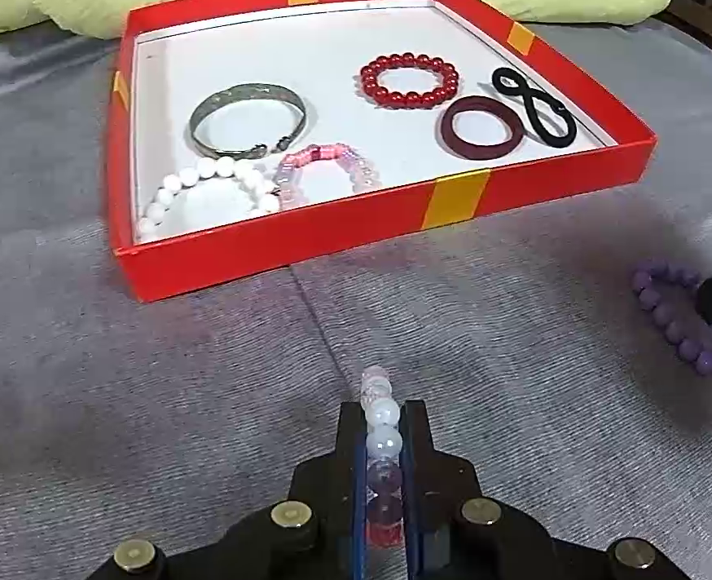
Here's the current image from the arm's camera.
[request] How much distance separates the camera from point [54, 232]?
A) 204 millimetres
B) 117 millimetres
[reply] A
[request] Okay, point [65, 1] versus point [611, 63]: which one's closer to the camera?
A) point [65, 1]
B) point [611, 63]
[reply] A
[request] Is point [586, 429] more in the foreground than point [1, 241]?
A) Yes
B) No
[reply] A
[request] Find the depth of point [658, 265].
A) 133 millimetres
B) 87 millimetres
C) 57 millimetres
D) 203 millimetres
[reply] D
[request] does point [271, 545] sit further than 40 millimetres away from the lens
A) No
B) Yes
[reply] B
